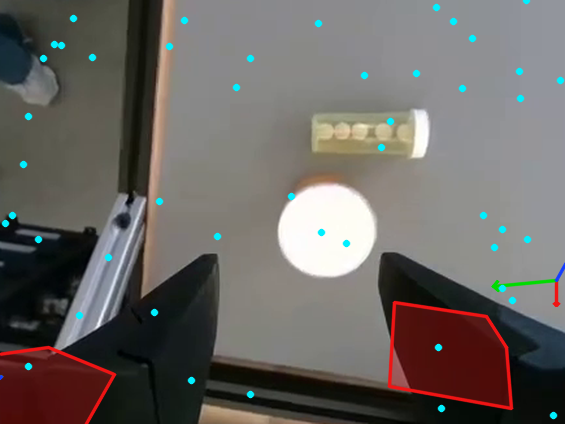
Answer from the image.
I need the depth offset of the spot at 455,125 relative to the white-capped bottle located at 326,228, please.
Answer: It's 4.9 centimeters farther away.
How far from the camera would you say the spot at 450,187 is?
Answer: Roughly 25.3 centimeters from the viewpoint.
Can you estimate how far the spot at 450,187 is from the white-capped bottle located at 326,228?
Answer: Just about 9.9 centimeters.
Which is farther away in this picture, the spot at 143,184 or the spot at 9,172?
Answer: The spot at 9,172, it's more distant.
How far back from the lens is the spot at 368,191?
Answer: I'd say 25.6 centimeters.
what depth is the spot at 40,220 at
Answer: It's 116.8 centimeters away.
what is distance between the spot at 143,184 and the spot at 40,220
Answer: Looks like 108.3 centimeters.
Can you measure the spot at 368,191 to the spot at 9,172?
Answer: Estimated: 120.9 centimeters.
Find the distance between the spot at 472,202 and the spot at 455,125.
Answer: It comes to 4.7 centimeters.
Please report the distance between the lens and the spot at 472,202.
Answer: Close to 25.4 centimeters.
